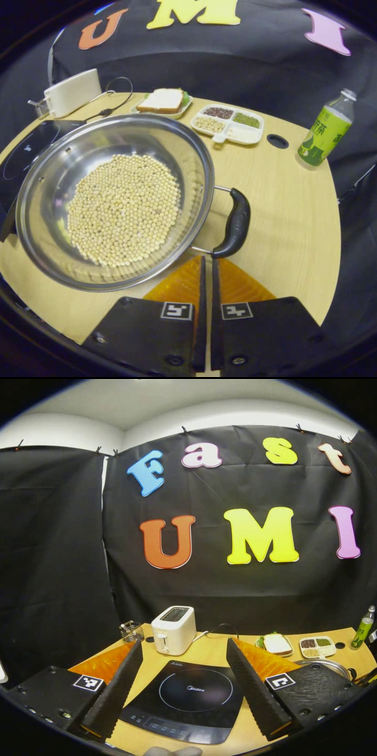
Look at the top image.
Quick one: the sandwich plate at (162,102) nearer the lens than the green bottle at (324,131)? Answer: No
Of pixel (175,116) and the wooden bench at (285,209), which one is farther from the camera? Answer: pixel (175,116)
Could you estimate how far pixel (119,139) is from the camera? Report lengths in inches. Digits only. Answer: 9.9
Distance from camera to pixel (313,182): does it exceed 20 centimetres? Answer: Yes
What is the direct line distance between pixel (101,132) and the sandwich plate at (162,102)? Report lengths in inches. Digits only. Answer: 8.6
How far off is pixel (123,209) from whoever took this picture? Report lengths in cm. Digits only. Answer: 21.5
